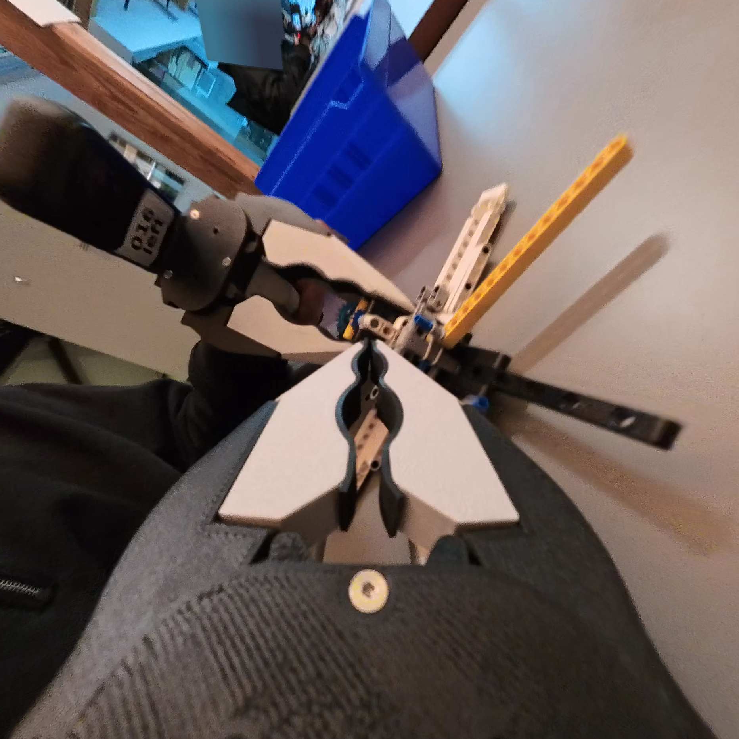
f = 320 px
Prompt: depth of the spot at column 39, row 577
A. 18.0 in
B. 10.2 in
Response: B

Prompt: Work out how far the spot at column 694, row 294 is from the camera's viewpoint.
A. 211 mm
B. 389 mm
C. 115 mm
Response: C

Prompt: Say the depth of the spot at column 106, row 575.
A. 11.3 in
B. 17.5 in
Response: A

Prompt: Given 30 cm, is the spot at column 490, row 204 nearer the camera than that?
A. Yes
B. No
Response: A

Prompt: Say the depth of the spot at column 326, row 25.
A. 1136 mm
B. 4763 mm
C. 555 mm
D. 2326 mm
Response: A

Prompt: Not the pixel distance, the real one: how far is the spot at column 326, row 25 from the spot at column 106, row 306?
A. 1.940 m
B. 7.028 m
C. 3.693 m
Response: C

